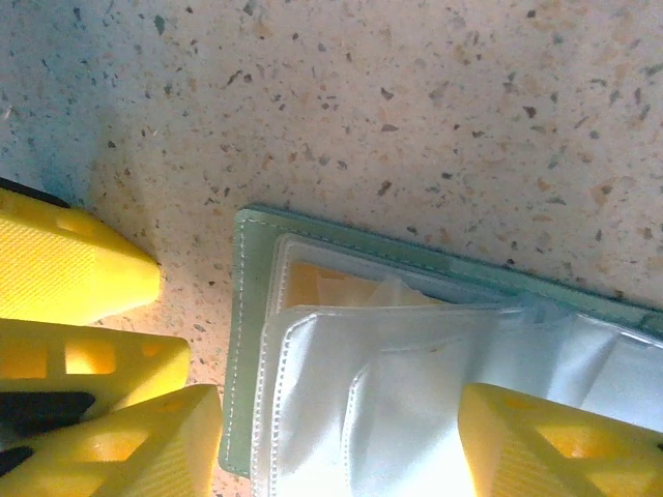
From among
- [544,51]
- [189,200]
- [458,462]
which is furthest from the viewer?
[189,200]

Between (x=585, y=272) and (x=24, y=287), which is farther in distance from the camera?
(x=24, y=287)

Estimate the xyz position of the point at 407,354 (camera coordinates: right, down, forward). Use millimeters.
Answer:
(17, 24, 95)

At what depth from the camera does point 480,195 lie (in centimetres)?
9.4

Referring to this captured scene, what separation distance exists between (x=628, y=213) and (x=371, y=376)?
0.067 m

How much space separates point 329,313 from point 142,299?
79 millimetres

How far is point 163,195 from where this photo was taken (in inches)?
4.92

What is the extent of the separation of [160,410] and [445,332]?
6.2 centimetres

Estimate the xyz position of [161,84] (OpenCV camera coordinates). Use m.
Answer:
(-0.048, -0.047, 0.112)

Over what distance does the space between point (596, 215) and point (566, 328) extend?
26 millimetres

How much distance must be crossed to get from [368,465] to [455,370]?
0.035 metres

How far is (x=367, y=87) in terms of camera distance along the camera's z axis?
0.094 meters

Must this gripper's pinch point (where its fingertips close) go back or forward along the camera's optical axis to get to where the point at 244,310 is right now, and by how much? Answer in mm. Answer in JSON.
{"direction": "forward", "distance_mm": 37}

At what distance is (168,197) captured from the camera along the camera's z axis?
12.5 centimetres

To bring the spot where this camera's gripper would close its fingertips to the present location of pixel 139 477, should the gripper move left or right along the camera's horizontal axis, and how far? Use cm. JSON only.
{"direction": "left", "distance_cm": 2.9}

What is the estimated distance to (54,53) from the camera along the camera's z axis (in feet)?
0.394

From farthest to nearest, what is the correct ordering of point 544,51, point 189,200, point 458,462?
point 189,200
point 458,462
point 544,51

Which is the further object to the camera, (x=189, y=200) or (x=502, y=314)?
(x=189, y=200)

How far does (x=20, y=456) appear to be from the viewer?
0.062 m

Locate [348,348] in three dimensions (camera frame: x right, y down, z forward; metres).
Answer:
(0.004, 0.023, 0.096)

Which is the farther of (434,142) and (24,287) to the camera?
(24,287)

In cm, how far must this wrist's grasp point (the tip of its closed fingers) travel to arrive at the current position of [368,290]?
2.9

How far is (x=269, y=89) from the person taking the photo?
10.2cm

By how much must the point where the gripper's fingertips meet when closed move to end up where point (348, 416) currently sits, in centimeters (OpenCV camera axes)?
(0.2, 0.6, 0.8)

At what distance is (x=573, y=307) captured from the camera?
0.094 m

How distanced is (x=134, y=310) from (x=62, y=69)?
0.082 meters

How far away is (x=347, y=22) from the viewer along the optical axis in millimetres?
90
